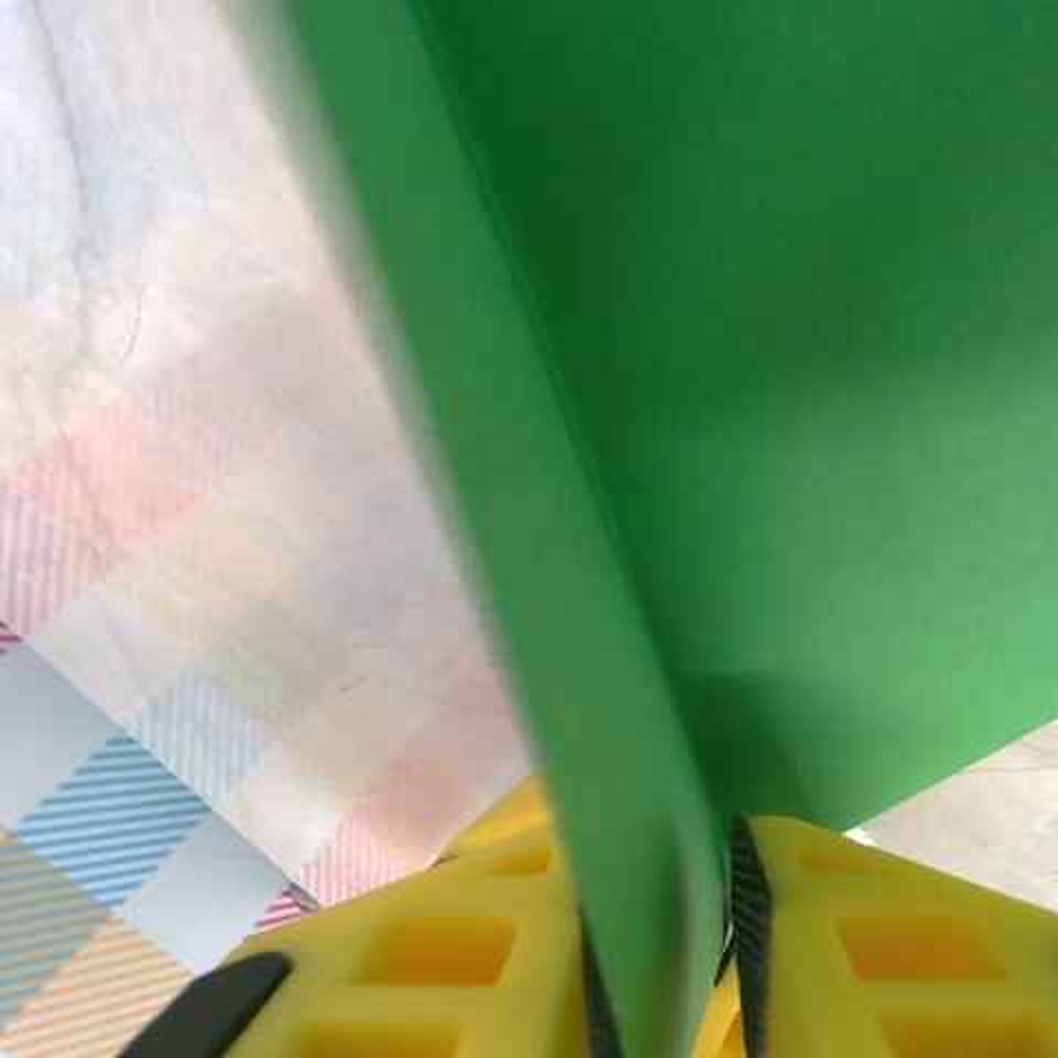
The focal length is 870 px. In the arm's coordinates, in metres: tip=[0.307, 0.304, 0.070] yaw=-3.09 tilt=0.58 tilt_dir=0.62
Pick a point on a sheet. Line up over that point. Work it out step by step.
Sheet: pixel (913, 397)
Going straight down, the gripper lands at: (673, 858)
Error right in the image ≈ 0.006 m
Error up in the image ≈ 0.031 m
Image right, in the arm's axes = (cos(yaw), sin(yaw)) = (cos(-3.09), sin(-3.09)) = (-0.999, -0.052)
Image up, in the arm's axes = (-sin(yaw), cos(yaw)) = (0.052, -0.999)
Move = error right × image right + error up × image up = 0.006 × (-0.999, -0.052) + 0.031 × (0.052, -0.999) = (-0.004, -0.031) m
Goal = tip + move = (0.307, 0.304) + (-0.004, -0.031) = (0.303, 0.273) m
Length of the move = √((-0.004)² + (-0.031)²) = 0.031 m
Lined up to begin with (within 0.02 m)? 0.031 ≥ 0.02, so no
